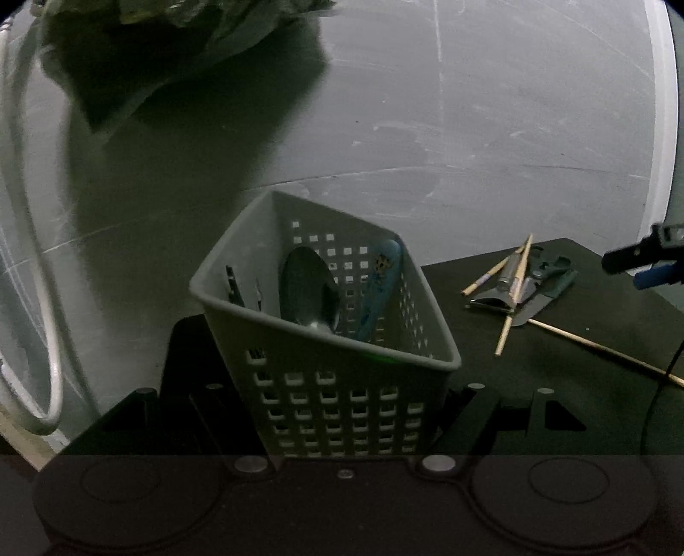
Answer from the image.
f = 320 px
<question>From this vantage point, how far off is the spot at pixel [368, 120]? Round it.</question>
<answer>32 centimeters.</answer>
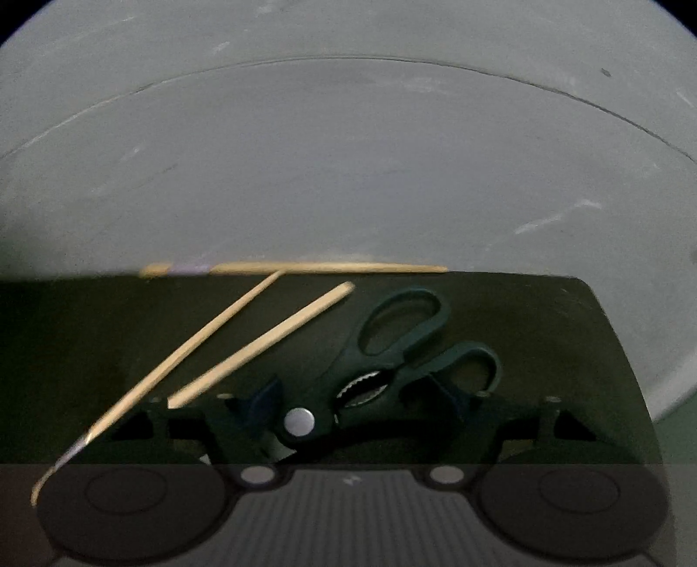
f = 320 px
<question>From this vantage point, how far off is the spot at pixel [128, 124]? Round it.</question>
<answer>13 centimeters.</answer>
